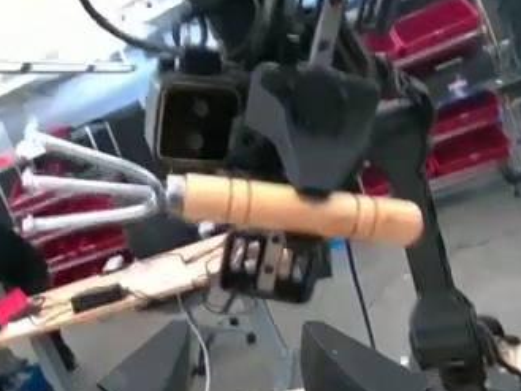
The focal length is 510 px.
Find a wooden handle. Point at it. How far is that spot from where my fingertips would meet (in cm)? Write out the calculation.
Where the fingertips would meet: pixel (249, 349), depth ≈ 11.0 cm
Wooden handle: pixel (209, 198), depth ≈ 18.5 cm
Forward = object depth - fingertip depth = 18.5 - 11.0 = 7.5 cm
Right of the fingertips ≈ -0.7 cm
Down from the fingertips ≈ -4.1 cm
Total distance = √(forward² + right² + down²) = √(7.5² + (-0.7)² + (-4.1)²) = 8.6 cm
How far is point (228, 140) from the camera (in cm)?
28.4
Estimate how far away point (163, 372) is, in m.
0.081
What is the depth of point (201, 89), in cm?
26.8
